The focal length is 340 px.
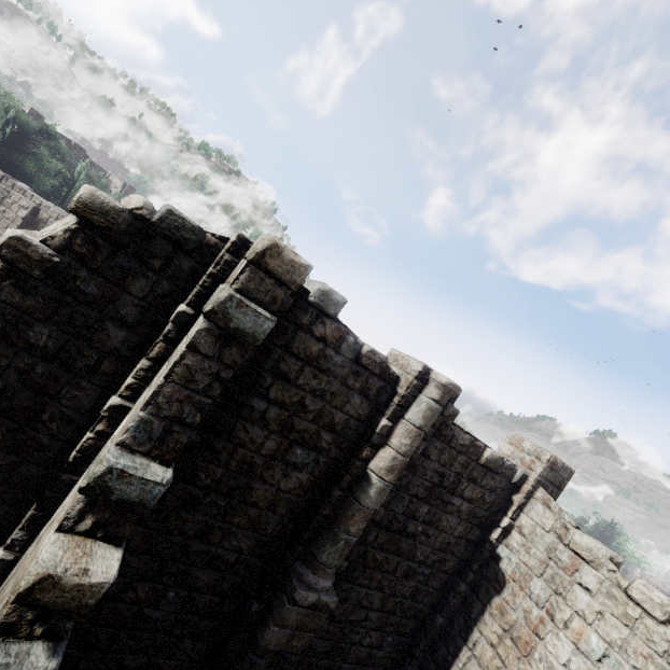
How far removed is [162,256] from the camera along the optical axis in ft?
16.9

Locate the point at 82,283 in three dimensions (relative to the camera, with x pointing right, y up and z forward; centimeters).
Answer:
(-355, 72, 484)

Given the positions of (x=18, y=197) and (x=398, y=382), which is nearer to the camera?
(x=398, y=382)

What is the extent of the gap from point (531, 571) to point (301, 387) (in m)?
7.16

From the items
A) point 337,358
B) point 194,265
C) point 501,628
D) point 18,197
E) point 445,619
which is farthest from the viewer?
point 18,197

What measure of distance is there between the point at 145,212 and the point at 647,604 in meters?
11.0

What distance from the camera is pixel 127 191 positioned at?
47.9m

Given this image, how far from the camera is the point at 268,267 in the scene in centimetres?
465

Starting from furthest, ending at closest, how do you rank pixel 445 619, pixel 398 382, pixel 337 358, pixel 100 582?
pixel 445 619 > pixel 398 382 > pixel 337 358 > pixel 100 582

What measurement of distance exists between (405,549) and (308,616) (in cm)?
276

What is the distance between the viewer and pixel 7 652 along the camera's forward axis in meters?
3.48

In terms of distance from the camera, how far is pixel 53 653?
3.69 metres

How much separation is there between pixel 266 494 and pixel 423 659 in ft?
21.8

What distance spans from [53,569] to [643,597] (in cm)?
958

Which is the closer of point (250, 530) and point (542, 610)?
point (250, 530)

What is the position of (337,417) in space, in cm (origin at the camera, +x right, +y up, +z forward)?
(5, -163, 681)

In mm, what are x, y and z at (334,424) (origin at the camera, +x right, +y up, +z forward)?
(-10, -1784, 6819)

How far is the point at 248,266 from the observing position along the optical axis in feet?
15.1

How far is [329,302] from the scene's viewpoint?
20.2ft

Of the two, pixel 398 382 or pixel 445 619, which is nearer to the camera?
pixel 398 382

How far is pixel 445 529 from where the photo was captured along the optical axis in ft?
28.0

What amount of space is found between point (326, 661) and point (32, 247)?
33.3 feet

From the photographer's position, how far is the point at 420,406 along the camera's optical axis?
6930 millimetres
